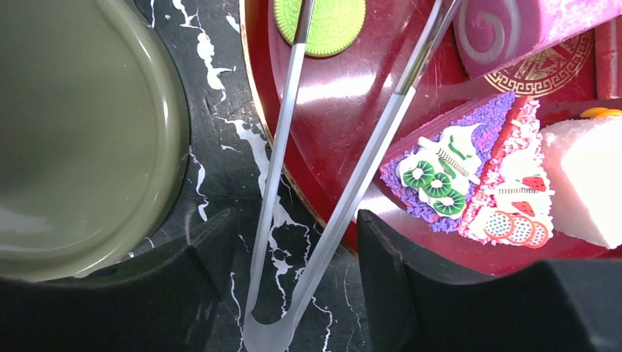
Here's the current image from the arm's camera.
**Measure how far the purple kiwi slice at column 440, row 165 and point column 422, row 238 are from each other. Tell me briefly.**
I'd say 5.7 centimetres.

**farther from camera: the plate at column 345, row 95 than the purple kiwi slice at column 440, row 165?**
yes

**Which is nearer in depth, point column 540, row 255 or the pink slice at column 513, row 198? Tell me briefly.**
The pink slice at column 513, row 198 is the nearer one.

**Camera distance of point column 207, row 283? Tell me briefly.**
Its depth is about 8.0 centimetres.

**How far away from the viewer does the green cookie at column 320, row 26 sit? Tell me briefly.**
Maybe 15.4 centimetres.

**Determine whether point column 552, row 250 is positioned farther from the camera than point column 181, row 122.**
yes

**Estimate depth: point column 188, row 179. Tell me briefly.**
Depth: 17.1 centimetres.

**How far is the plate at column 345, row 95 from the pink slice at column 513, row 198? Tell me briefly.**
approx 9.4 centimetres

